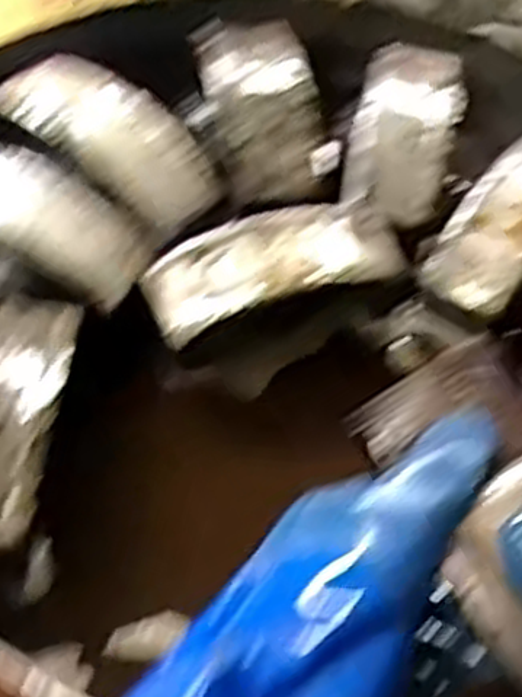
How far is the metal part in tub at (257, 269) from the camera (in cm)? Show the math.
Edge pixels: (149, 308), (387, 226)
Real size ≈ 15.8 cm
Size in the image = √((387 - 149)² + (308 - 226)²) = 252 px
Focal length ≈ 1050 px
Distance = focal length · real size / size in the image = 1050 · 15.8 / 252 = 65.8 cm
